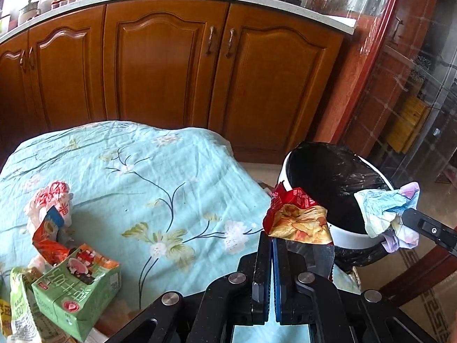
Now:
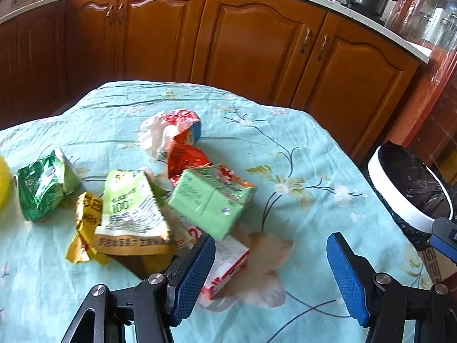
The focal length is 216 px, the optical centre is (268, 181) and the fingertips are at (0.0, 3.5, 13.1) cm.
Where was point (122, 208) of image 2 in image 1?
[20, 313]
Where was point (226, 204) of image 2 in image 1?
[65, 316]
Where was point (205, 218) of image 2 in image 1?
[61, 324]
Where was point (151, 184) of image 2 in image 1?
[28, 288]
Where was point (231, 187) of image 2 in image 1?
[87, 279]
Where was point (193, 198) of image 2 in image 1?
[47, 308]
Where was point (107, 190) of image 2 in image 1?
[11, 292]
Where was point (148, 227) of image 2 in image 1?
[33, 335]
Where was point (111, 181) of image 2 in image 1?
[12, 283]
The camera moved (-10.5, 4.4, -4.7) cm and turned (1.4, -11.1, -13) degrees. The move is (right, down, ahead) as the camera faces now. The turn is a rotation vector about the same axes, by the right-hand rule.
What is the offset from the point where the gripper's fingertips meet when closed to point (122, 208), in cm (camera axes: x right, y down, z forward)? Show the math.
Same point in image 1: (20, 313)
Lens distortion: too large to triangulate
Estimated depth ≈ 13.7 cm
Right of the camera ≈ -11.3 cm
Down from the camera ≈ 2.1 cm
From the fingertips = (right, down, depth) - fingertips = (-11.3, 2.1, 13.7) - (0.0, 3.5, 13.1) = (-11.3, -1.4, 0.6) cm
Between the fingers? no
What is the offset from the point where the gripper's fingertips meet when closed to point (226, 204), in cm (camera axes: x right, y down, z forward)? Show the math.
Same point in image 1: (65, 316)
Lens distortion: too large to triangulate
Estimated depth ≈ 13.9 cm
Right of the camera = (x - centre x) · depth / focal length = (226 - 268) · 13.9 / 216 = -2.7 cm
Down from the camera = (y - centre y) · depth / focal length = (204 - 181) · 13.9 / 216 = 1.5 cm
From the fingertips = (right, down, depth) - fingertips = (-2.7, 1.5, 13.9) - (0.0, 3.5, 13.1) = (-2.7, -2.0, 0.8) cm
Between the fingers? maybe
